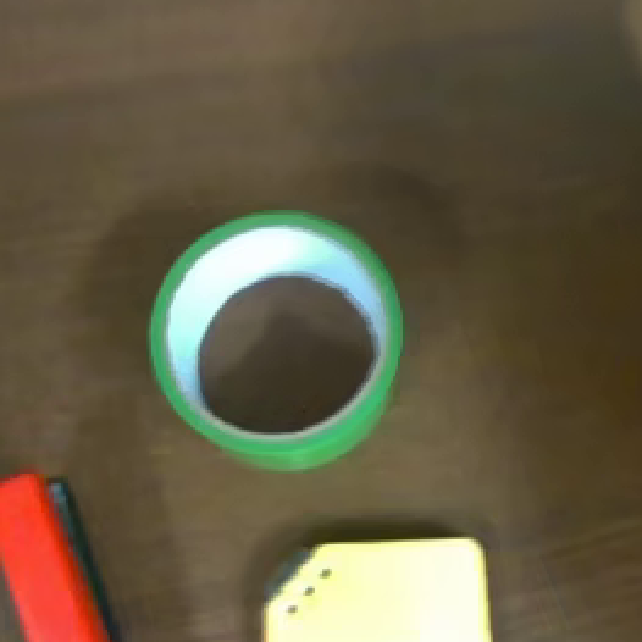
[request] Am I right that the green tape roll @ [264, 247] is wider than 20 cm?
A. No
B. Yes
[reply] A. No
[request] Where along the depth axis is the green tape roll @ [264, 247], counting from the camera?
A. 61.4 cm
B. 30.8 cm
[reply] B. 30.8 cm
